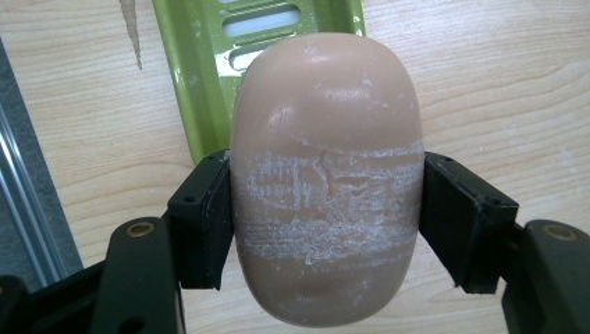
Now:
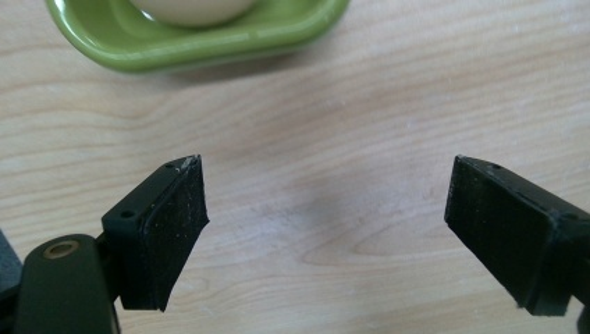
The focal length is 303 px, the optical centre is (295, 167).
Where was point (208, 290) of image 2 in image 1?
out of view
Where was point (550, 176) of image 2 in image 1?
hidden
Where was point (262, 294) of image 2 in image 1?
out of view
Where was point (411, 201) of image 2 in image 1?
[415, 272]
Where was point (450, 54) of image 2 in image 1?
hidden
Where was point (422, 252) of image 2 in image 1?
[427, 315]
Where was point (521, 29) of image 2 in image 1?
[484, 149]
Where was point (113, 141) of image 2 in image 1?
hidden
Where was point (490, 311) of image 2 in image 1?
out of view
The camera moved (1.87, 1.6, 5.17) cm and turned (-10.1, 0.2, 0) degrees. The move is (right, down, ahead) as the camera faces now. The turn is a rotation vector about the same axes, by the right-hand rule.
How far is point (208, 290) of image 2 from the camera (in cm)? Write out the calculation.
Same point in image 1: out of view, so can't triangulate
Depth: about 16.8 cm
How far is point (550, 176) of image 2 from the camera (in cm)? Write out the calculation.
Same point in image 1: hidden, so can't triangulate
Depth: about 15.0 cm
